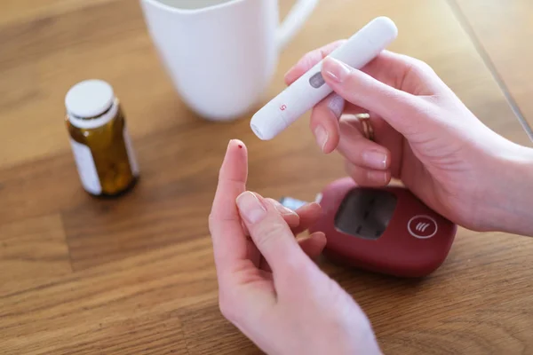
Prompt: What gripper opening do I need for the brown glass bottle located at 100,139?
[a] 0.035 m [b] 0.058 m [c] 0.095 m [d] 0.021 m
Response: [a] 0.035 m

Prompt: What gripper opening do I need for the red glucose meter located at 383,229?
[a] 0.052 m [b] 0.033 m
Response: [a] 0.052 m

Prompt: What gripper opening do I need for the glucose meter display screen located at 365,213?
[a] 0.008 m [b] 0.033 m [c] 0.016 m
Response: [b] 0.033 m

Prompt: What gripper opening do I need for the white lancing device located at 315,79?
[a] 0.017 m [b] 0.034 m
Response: [a] 0.017 m

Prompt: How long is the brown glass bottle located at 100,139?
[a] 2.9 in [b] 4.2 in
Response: [a] 2.9 in

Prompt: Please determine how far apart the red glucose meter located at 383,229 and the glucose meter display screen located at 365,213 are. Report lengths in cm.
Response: 1.9 cm.

